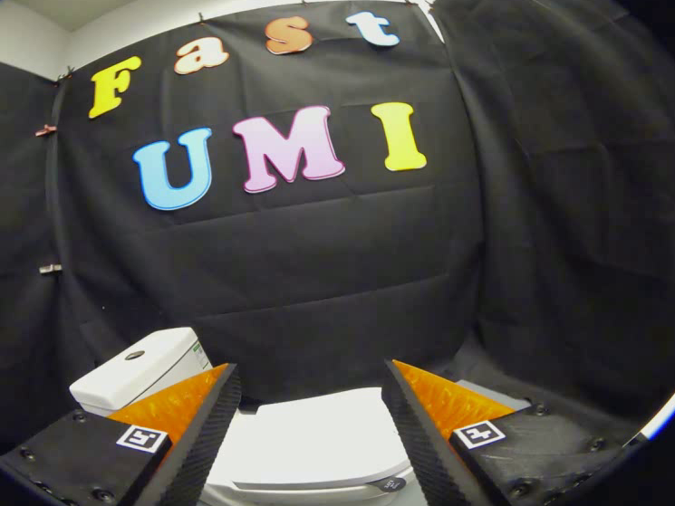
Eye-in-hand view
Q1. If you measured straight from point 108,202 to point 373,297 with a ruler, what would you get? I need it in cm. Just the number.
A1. 100.6

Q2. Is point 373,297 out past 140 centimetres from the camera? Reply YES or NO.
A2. NO.

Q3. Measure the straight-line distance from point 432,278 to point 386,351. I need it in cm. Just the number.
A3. 32.0

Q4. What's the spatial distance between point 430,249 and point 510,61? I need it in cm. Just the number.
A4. 84.6

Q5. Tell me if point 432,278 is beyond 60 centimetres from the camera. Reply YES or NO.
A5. YES.

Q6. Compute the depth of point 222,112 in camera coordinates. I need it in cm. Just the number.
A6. 89.3

